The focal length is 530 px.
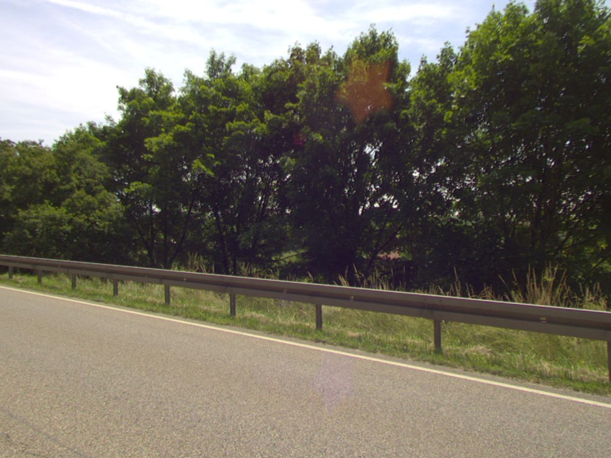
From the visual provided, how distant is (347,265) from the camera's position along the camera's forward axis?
20320 millimetres

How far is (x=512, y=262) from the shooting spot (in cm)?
1708

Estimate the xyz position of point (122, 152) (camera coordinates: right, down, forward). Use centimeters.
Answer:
(-1024, -416, 2934)

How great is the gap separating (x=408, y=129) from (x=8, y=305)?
14108mm

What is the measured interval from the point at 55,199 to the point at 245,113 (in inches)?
333

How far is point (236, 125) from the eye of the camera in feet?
78.1

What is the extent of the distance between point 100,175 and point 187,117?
15.9 ft

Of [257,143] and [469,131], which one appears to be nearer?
[469,131]

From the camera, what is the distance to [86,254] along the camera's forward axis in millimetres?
20920

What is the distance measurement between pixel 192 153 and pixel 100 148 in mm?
6517

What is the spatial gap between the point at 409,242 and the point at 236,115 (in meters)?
9.30

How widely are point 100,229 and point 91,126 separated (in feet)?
33.1

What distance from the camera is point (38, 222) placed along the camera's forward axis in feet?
64.3

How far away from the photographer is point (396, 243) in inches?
1014

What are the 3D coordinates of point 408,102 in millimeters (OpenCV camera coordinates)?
(3464, -4163, 18034)

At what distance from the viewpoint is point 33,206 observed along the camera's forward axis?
2102 centimetres

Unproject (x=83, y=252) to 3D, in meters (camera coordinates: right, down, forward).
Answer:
(-8.72, 0.88, 20.64)

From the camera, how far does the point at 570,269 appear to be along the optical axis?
54.9 ft

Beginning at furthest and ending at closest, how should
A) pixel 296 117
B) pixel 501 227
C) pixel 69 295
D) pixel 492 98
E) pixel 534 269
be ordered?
pixel 296 117 → pixel 501 227 → pixel 534 269 → pixel 492 98 → pixel 69 295

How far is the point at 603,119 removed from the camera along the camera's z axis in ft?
43.9

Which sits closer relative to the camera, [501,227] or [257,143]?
[501,227]

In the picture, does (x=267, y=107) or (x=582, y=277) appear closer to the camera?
(x=582, y=277)

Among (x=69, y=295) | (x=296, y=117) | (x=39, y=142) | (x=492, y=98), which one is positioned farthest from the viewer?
(x=39, y=142)
